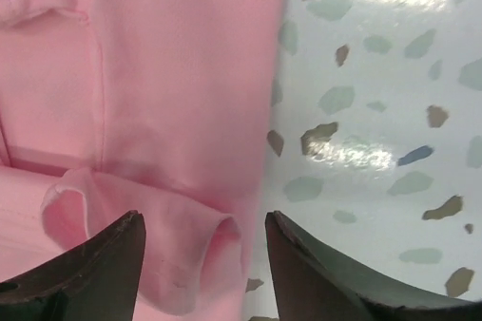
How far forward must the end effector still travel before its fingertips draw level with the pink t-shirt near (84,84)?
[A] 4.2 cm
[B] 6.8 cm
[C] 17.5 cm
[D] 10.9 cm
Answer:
B
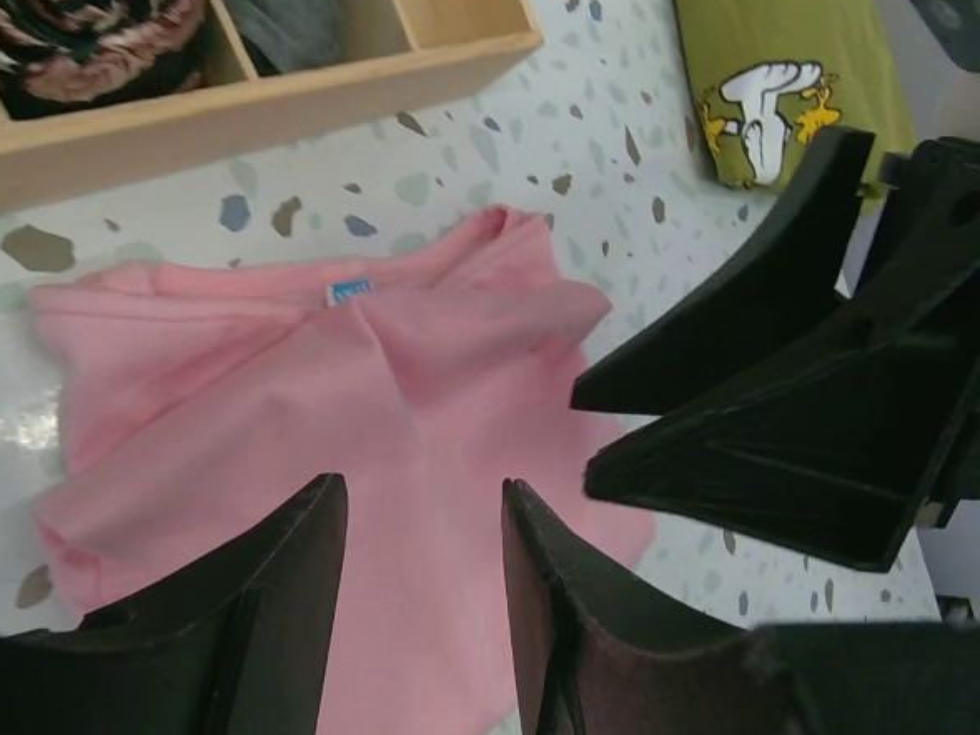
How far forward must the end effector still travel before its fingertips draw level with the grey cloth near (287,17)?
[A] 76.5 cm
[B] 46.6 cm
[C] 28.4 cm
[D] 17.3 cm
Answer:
D
